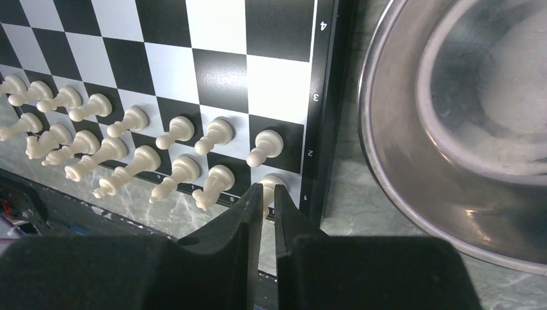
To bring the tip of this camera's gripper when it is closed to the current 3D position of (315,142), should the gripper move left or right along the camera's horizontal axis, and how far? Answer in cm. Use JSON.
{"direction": "right", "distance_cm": 2.5}

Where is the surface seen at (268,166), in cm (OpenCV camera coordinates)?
(-0.6, 0.7, 16.7)

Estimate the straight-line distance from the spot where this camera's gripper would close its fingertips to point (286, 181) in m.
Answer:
0.021

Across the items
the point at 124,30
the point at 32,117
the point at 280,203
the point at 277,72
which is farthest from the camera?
the point at 32,117

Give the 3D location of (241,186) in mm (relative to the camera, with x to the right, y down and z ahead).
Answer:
(-24, 22, 184)

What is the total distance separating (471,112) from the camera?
126 millimetres

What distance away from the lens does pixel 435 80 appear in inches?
4.88

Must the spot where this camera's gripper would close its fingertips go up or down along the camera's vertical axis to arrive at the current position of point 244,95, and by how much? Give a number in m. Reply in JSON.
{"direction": "up", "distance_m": 0.049}

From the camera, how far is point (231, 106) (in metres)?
0.155

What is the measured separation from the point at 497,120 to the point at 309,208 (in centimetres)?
10.4

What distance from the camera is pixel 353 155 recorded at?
16.1 cm

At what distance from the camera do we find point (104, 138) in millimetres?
214

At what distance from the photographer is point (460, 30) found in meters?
0.112

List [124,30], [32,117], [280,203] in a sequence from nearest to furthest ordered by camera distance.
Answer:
1. [280,203]
2. [124,30]
3. [32,117]

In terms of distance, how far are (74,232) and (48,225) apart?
53mm

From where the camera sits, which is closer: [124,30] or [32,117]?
[124,30]

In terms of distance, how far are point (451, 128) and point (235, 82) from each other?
10.8cm

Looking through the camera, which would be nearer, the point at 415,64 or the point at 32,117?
the point at 415,64

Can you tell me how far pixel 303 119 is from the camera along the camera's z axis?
143mm

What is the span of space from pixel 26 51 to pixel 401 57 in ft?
0.806

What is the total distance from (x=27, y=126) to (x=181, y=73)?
0.177 m

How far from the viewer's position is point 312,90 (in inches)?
5.24

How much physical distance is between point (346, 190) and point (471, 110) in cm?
8.0

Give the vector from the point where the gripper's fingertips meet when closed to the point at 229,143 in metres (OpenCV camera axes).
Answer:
(-0.024, -0.025, 0.020)

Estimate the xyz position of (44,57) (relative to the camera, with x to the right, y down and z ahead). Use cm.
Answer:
(-16.2, -6.7, 19.2)

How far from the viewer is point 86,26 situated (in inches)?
6.45

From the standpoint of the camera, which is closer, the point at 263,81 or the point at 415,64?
the point at 415,64
